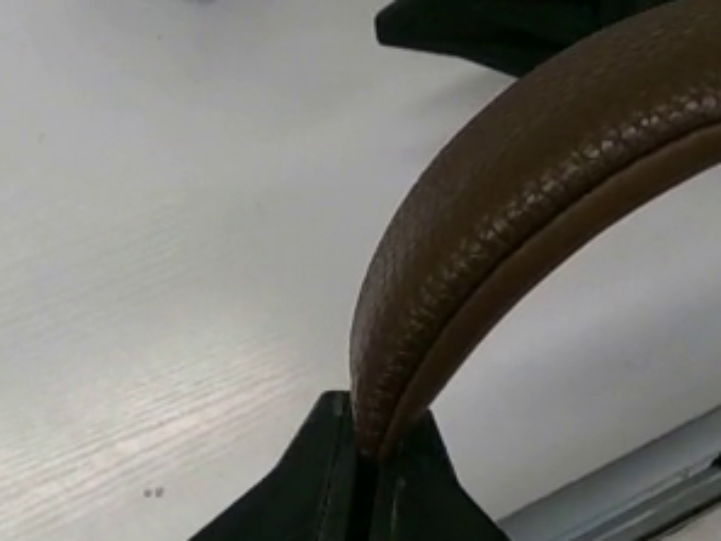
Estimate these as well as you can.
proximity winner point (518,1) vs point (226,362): Point (518,1)
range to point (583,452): 45.7 centimeters
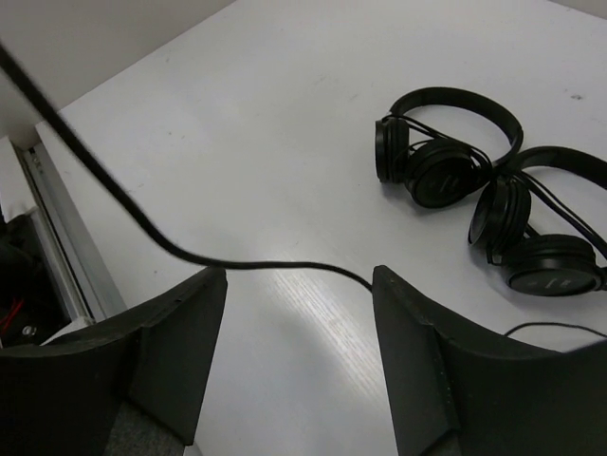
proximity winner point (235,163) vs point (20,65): Point (235,163)
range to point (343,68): 53.5 centimeters
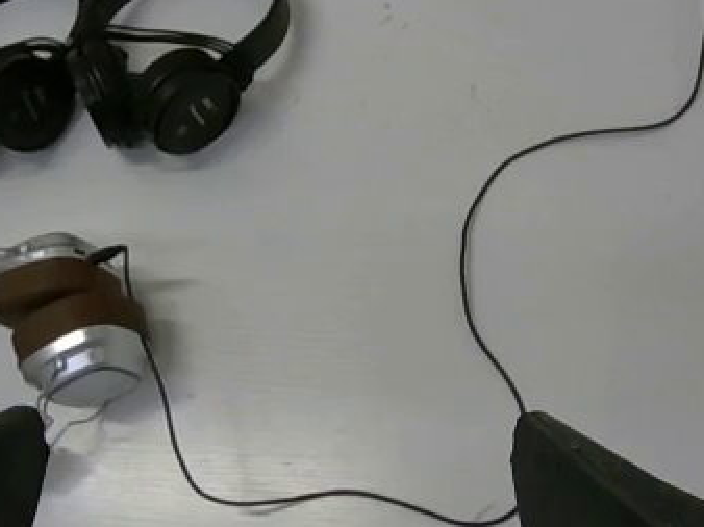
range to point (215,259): 52.7 centimeters
